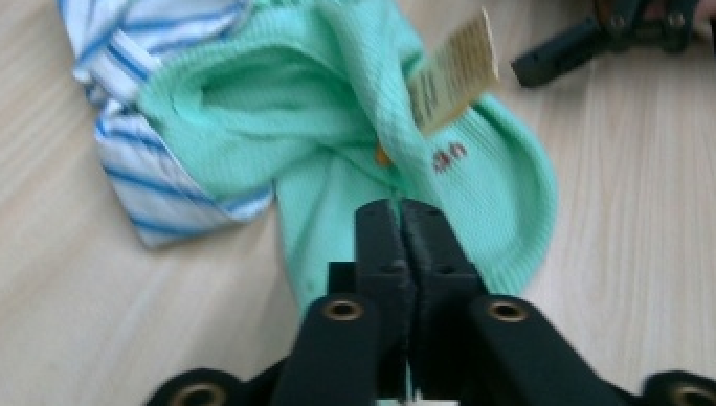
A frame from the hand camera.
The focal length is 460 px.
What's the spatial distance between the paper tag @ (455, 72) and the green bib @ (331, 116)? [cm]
5.7
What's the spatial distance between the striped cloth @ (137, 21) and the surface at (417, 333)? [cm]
16.4
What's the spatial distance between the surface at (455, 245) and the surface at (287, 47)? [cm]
12.1
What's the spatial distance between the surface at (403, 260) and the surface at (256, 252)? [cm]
9.8
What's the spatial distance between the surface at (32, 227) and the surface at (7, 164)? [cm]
3.0
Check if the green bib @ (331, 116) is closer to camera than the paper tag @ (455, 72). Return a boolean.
False
